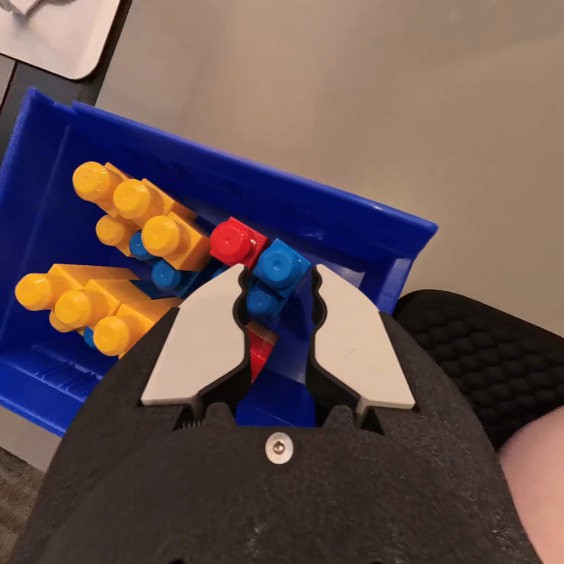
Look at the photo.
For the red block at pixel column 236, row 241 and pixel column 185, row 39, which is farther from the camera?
pixel column 185, row 39
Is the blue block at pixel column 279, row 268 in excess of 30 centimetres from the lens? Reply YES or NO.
NO
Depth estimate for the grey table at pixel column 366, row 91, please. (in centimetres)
roughly 23.2 centimetres
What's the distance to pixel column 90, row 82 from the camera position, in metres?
roughly 0.267 metres
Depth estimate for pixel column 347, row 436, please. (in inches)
roughly 2.0 inches
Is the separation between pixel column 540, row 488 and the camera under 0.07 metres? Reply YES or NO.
NO
